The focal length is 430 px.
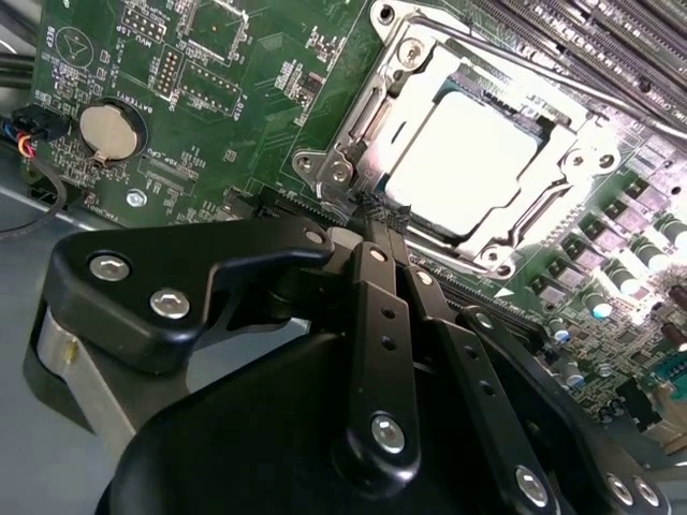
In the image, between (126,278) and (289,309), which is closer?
(126,278)

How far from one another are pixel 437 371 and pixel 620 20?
0.121 meters

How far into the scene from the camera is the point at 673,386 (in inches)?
8.05

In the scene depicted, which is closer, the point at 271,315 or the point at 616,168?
the point at 271,315

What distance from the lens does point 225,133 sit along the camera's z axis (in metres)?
0.154

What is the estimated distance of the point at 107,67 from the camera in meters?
0.143

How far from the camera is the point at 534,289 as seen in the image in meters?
0.182

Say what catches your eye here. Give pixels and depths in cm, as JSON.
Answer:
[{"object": "square socket", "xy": [354, 129], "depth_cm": 14.4}, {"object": "chip", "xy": [464, 161], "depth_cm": 14.7}, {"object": "green board", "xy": [248, 119], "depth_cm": 15.0}]

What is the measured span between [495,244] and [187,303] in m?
0.128

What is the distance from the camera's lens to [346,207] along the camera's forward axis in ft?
0.535

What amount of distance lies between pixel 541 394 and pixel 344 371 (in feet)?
0.166

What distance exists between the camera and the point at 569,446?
8.6 cm

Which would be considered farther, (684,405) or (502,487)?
(684,405)

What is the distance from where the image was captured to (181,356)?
72 millimetres

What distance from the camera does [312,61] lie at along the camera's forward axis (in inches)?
5.48

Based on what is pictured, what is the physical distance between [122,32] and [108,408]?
0.125 m

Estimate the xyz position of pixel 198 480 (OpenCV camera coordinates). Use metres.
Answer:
(-0.018, 0.028, 0.052)

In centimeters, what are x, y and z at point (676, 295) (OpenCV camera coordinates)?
(14.3, 1.7, 17.9)
